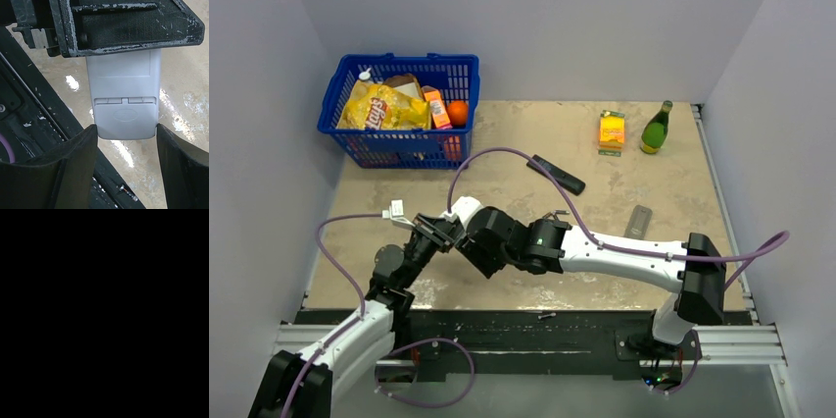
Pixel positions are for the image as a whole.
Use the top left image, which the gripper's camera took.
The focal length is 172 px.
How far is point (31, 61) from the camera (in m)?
0.291
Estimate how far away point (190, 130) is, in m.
0.312
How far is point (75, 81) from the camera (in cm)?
29.5
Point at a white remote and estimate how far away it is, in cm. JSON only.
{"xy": [124, 93], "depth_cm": 12.9}
